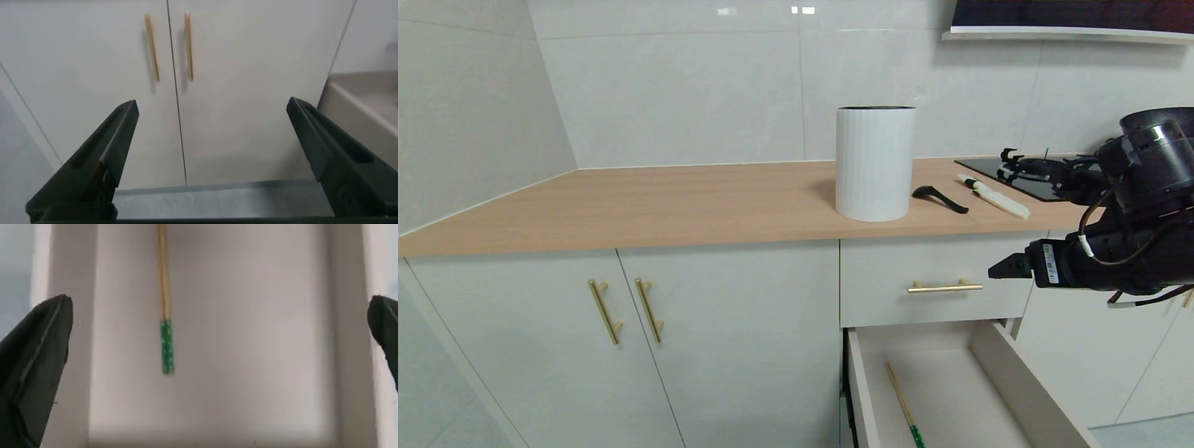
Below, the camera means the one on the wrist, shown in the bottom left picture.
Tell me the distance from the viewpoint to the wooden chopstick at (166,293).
56.2 centimeters

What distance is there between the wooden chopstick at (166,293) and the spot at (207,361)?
11.3 centimeters

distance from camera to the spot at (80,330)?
49.7 centimeters

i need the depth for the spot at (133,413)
54.1 centimeters

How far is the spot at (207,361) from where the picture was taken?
55.0 centimeters

